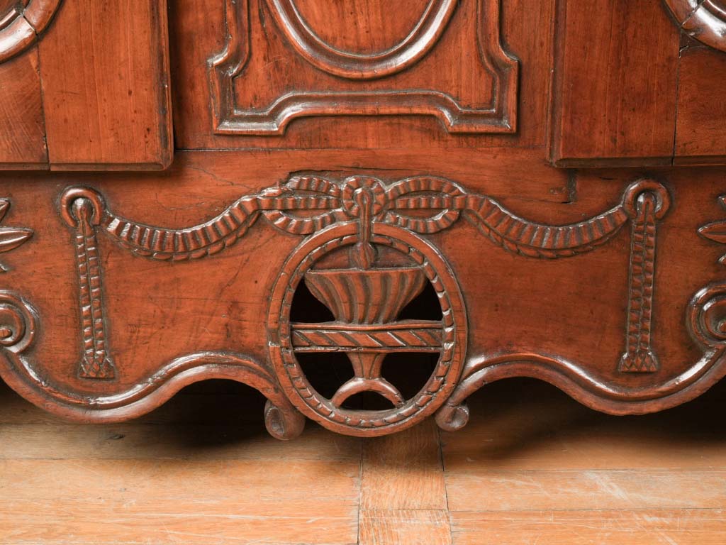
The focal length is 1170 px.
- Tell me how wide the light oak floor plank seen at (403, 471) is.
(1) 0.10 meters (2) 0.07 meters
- 1
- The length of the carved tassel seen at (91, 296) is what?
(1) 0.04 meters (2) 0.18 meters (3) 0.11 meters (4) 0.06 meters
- 2
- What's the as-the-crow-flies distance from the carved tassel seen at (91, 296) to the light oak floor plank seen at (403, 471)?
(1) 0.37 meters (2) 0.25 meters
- 1
